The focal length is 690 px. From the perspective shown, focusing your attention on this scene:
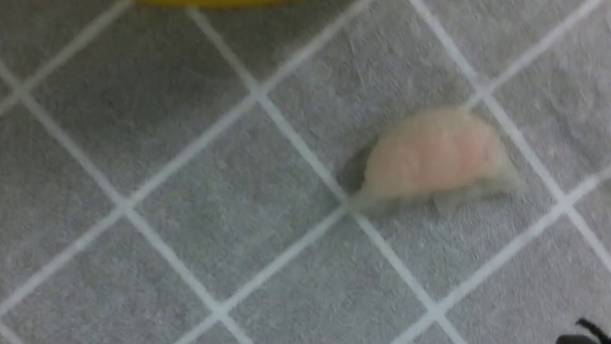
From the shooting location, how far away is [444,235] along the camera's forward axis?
197 mm

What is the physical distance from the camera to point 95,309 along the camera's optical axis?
0.20 metres

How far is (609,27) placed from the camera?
192 mm

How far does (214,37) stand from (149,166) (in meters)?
0.04

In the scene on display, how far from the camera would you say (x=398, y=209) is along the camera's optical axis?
0.643ft

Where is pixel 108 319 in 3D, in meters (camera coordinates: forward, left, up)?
(0.197, 0.056, -0.042)

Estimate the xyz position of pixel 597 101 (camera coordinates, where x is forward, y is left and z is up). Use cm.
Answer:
(19.3, -8.1, 2.0)

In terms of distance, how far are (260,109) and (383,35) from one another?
1.53 inches

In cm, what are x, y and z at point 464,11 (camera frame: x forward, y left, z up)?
(19.1, -4.3, 4.4)

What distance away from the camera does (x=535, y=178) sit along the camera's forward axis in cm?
19.6

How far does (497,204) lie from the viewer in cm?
19.6

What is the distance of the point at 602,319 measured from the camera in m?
0.20

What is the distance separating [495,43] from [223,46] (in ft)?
0.24

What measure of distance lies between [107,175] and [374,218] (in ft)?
0.24

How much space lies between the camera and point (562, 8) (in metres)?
0.19

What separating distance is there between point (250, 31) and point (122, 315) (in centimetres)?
8.7

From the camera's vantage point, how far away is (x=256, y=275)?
197 millimetres

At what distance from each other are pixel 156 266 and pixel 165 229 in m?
0.01
